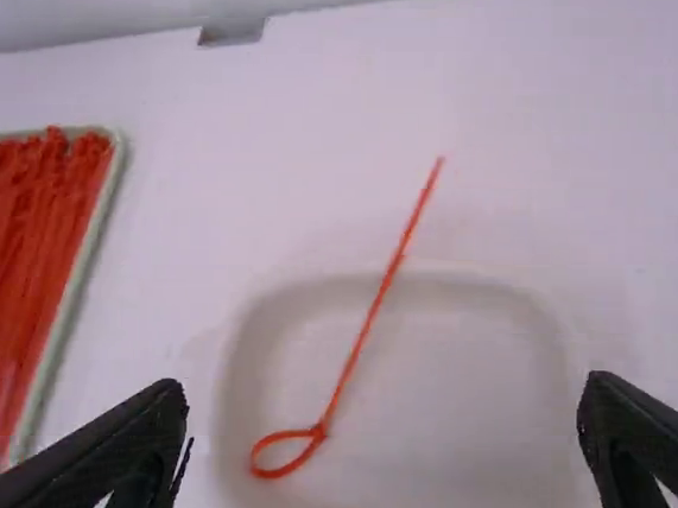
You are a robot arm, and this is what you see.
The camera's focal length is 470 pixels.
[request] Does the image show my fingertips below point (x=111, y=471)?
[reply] No.
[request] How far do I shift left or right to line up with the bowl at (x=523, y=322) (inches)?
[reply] Probably 3.0 inches right.
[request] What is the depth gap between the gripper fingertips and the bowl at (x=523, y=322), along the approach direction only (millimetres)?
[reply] 142 millimetres or so.
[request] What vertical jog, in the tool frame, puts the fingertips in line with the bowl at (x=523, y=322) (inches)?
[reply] You'd move 3.4 inches down.
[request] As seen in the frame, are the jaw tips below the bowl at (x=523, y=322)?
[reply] Yes.
